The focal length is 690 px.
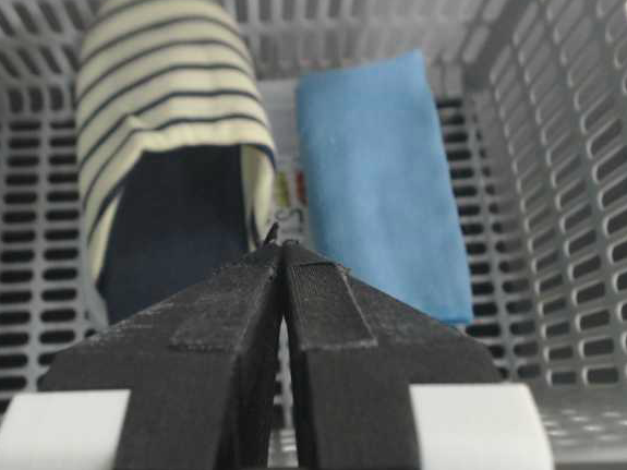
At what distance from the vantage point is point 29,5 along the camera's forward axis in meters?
0.45

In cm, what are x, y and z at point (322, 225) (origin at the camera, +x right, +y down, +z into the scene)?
(0.5, -0.5, 38.8)

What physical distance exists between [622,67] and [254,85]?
202 millimetres

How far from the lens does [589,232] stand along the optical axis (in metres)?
0.42

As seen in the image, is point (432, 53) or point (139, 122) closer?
point (139, 122)

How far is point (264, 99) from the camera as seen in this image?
1.420 feet

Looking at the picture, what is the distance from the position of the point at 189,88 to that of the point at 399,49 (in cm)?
20.6

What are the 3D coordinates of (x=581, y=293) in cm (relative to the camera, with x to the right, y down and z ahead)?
(16.5, 3.6, 43.1)

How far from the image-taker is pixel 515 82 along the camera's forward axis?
497 millimetres

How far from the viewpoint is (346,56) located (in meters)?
0.53

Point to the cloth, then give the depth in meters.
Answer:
[380, 179], 0.397 meters

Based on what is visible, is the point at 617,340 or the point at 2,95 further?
the point at 2,95

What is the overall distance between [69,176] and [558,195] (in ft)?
1.13

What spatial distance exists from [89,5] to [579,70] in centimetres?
31.8

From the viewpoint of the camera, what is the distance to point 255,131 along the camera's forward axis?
37.3 cm

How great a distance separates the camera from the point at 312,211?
1.303ft

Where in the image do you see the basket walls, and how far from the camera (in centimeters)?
(570, 188), 43.3 centimeters

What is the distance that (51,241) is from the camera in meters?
0.49
